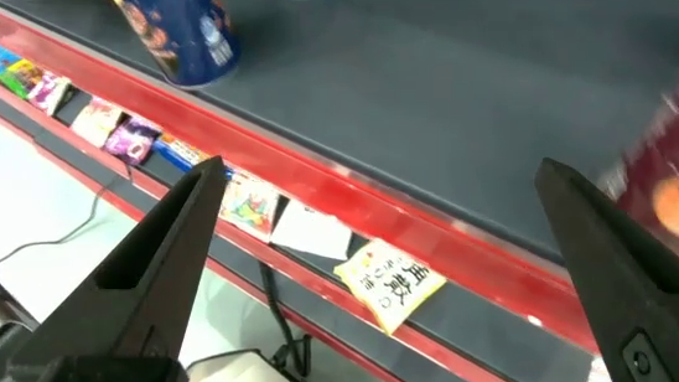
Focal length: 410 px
In the comparison between the point at [322, 189] and the point at [518, 191], the closer to the camera is the point at [518, 191].
The estimated depth of the point at [395, 142] from the camera is 25.5 centimeters.
In camera coordinates, the point at [529, 303] has a depth of 22.1 centimeters.
